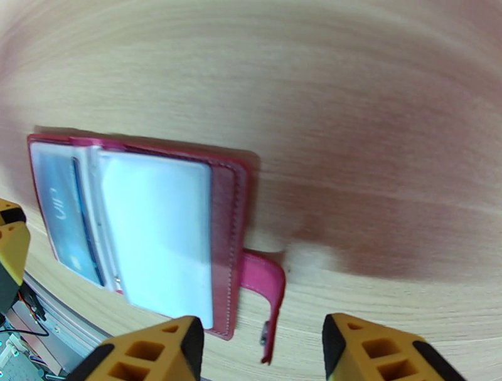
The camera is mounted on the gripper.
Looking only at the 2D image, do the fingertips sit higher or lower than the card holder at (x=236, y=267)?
The fingertips are lower in the 2D image.
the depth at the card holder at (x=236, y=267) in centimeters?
The distance from the camera to the card holder is 11.5 centimeters.
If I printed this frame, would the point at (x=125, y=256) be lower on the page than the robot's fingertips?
No.
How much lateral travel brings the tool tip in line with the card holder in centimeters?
The side-to-side move that centers the gripper on the card holder is 1.3 centimeters to the left.
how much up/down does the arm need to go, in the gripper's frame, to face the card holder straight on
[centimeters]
In the tool frame, the up-or-down offset from the tool line to the card holder is 0.4 centimeters up.
